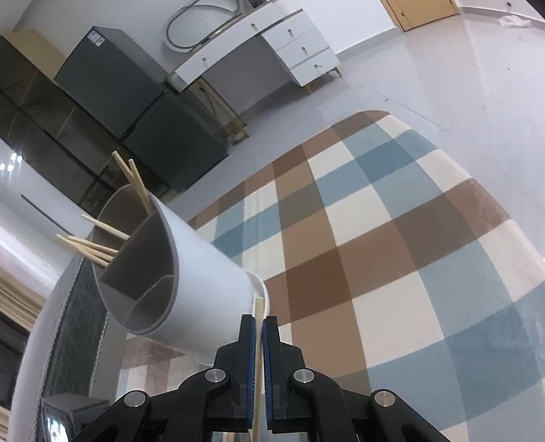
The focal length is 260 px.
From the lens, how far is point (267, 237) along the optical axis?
34.1cm

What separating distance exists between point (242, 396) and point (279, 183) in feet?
1.195

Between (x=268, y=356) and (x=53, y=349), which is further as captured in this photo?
(x=53, y=349)

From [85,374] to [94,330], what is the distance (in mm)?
175

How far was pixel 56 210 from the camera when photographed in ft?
6.052

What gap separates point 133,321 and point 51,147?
2243 mm

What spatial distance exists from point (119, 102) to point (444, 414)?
6.364ft

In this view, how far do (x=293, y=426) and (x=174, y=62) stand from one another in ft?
7.629

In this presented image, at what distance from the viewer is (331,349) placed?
0.631 feet

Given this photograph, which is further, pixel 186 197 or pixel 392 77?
pixel 186 197

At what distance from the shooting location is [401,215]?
0.237m

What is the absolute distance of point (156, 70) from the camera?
154.2 cm

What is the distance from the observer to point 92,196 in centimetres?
185.8

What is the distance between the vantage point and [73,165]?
5.426 feet

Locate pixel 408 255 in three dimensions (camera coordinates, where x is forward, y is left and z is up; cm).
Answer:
(20.6, -12.0, -2.7)

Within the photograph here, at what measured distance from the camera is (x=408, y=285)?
0.189 metres

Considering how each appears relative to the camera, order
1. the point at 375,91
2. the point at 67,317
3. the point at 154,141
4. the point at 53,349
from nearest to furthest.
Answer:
the point at 53,349
the point at 67,317
the point at 375,91
the point at 154,141

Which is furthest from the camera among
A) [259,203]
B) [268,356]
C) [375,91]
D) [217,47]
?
[217,47]

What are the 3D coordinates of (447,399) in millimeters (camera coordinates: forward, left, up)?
(113, -120, -112)

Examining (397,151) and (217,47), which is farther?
(217,47)

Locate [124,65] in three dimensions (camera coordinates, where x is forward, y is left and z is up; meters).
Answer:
(1.251, 0.911, 1.040)

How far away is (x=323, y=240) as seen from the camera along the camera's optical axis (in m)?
0.278

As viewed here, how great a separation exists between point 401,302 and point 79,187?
94.47 inches
